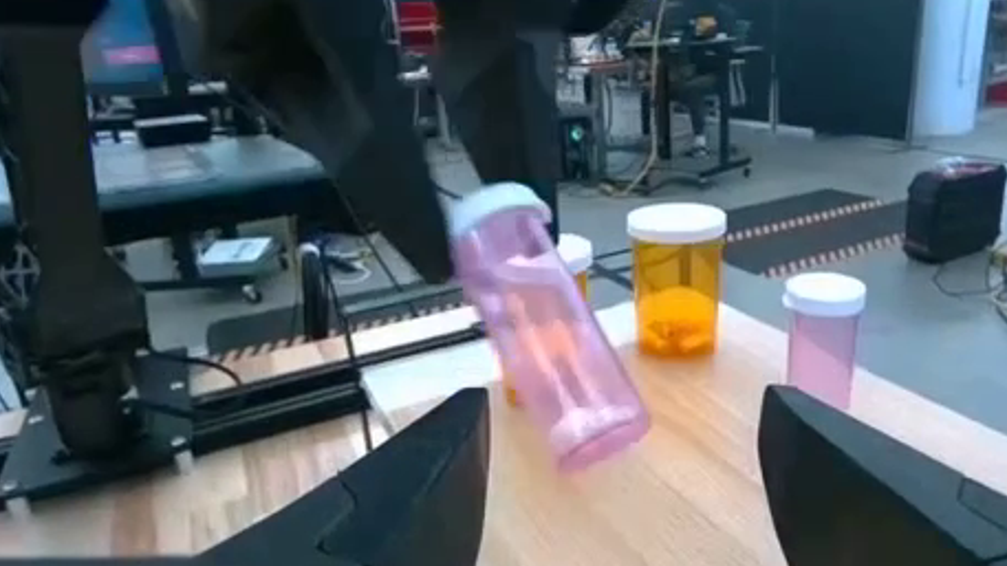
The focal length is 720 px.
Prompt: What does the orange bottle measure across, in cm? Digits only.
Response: 3.9

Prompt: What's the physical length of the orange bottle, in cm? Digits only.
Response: 7.3

